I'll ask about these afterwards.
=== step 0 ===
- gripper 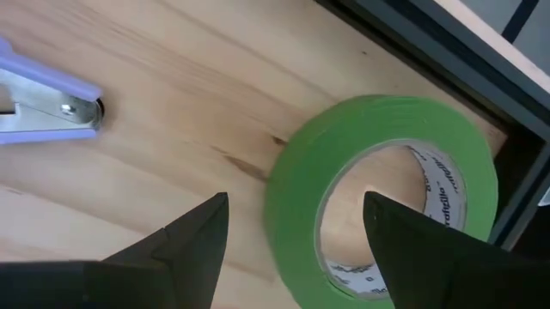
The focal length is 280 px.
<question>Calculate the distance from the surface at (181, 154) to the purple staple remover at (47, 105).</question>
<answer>53mm</answer>
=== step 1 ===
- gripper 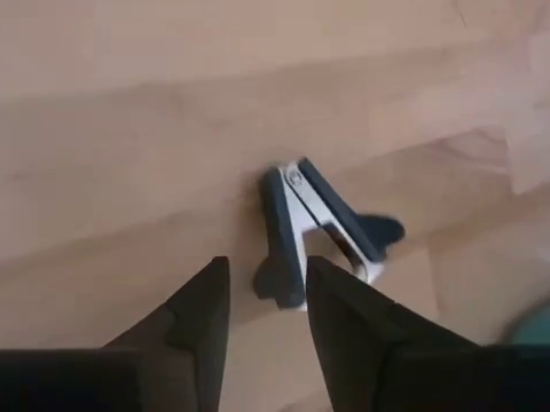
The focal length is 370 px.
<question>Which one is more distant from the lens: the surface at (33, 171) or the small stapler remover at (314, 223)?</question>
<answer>the small stapler remover at (314, 223)</answer>
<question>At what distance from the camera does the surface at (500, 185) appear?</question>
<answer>238mm</answer>
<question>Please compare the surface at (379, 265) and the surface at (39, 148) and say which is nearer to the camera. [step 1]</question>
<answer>the surface at (39, 148)</answer>
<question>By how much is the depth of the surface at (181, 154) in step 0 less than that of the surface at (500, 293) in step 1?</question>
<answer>111mm</answer>
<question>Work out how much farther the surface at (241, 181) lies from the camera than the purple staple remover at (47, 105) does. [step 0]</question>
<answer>35mm</answer>
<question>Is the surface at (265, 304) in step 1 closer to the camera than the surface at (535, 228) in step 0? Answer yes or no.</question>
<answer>yes</answer>
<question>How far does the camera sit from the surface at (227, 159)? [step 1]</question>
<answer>146mm</answer>
